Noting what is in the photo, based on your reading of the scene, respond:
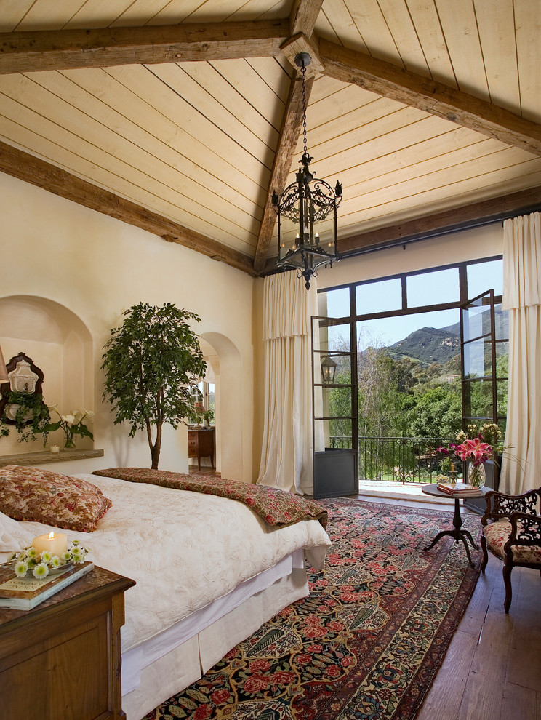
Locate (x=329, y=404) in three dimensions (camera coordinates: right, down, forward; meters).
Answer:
(0.81, 0.60, 6.02)

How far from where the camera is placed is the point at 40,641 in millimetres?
1135

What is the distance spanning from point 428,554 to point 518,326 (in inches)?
101

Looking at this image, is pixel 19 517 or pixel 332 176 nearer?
pixel 19 517

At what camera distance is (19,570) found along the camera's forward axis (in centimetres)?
124

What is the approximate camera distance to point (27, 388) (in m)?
4.18

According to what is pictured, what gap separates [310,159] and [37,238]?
2548mm

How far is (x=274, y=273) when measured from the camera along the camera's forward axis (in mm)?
6566

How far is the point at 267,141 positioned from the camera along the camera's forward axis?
439cm

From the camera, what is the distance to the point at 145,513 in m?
2.21

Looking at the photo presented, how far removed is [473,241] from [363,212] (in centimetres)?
133

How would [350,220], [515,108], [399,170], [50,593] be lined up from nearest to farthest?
[50,593] < [515,108] < [399,170] < [350,220]

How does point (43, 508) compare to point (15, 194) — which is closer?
point (43, 508)

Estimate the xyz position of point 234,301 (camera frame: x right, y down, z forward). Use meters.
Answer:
(-0.52, -0.84, 6.38)

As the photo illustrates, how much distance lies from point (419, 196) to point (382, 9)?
7.70 feet

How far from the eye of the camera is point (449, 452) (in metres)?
4.10

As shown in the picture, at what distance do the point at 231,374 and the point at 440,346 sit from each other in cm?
476

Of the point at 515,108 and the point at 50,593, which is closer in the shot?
the point at 50,593

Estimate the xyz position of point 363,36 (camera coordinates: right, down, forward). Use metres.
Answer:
(0.66, -2.31, 3.16)

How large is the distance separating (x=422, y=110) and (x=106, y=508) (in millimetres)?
3811

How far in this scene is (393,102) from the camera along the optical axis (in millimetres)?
3729

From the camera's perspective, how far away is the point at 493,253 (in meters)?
5.07

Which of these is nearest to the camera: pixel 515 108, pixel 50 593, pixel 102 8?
pixel 50 593
